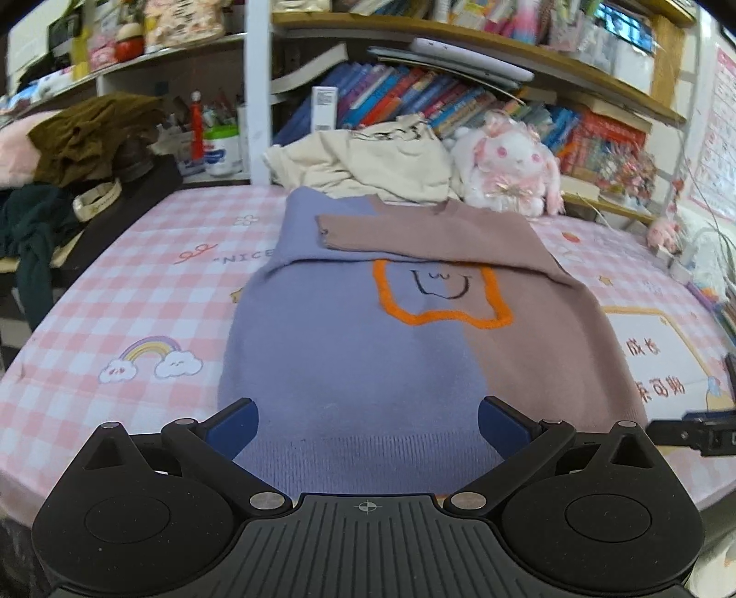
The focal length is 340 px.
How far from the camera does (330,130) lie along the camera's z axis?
0.529 m

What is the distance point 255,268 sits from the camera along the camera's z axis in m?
0.370

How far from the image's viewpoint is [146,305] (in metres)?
0.309

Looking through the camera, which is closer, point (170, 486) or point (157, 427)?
point (170, 486)

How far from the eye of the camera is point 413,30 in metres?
0.447

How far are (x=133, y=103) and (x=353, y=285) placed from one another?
0.568 m

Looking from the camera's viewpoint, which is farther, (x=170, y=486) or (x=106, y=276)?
(x=106, y=276)

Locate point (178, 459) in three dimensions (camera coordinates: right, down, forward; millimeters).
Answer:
(-50, 38, 75)

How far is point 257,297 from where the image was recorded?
12.56 inches

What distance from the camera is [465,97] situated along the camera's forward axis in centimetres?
54.9

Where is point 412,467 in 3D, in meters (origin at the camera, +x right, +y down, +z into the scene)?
(0.027, 0.092, 0.197)

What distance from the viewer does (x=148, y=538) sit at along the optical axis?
42mm

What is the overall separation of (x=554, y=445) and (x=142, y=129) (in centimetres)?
73.8

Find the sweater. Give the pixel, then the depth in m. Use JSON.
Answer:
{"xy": [368, 350], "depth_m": 0.276}

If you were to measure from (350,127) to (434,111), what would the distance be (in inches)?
6.61

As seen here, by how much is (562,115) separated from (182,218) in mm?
774

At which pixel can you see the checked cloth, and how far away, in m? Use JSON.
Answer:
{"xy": [138, 285], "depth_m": 0.334}

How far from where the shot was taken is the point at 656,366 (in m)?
0.288

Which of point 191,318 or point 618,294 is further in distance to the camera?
point 618,294
